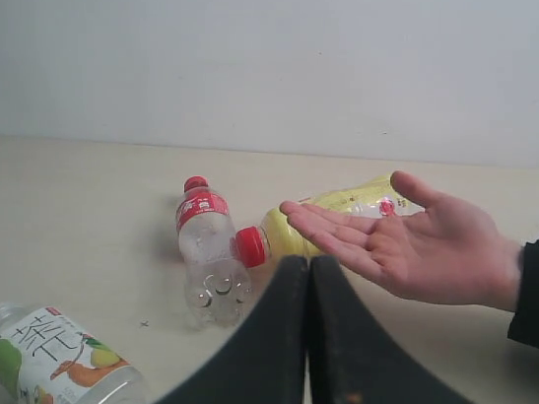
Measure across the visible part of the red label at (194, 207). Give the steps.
Physical span ≈ 5.4 cm
Edge pixels: (176, 214), (223, 198)
Apparent span = √((223 - 176)² + (214 - 198)²) = 50 px
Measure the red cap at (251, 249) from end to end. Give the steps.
Physical span ≈ 3.9 cm
Edge pixels: (245, 229), (257, 265)
Apparent span = √((257 - 245)² + (265 - 229)²) = 38 px
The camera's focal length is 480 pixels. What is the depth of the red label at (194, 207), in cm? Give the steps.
Depth = focal length · physical span / apparent span = 480 · 5.4 / 50 = 51.8 cm
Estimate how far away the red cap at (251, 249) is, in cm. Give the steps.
Depth = focal length · physical span / apparent span = 480 · 3.9 / 38 = 49.3 cm
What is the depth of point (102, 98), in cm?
84.0
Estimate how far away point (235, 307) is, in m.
0.446
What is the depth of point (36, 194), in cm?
72.4
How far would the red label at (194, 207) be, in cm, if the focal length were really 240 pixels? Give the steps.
Depth = focal length · physical span / apparent span = 240 · 5.4 / 50 = 25.9 cm
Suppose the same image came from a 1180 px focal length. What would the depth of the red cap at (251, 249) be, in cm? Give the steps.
Depth = focal length · physical span / apparent span = 1180 · 3.9 / 38 = 121.1 cm
